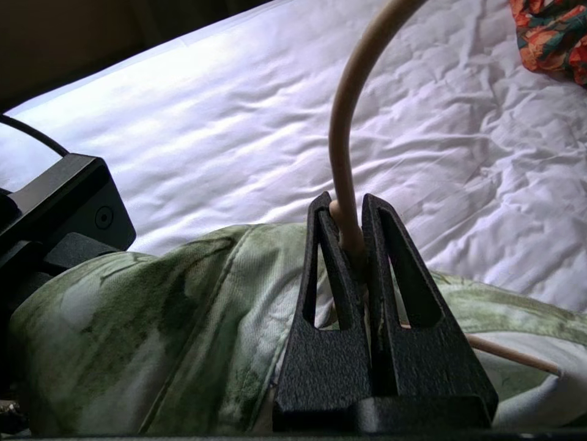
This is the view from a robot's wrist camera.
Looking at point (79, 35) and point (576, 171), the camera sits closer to point (576, 171).
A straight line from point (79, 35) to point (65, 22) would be 54 millimetres long.
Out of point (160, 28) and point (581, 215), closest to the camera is point (581, 215).
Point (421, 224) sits 579 millimetres from the camera.
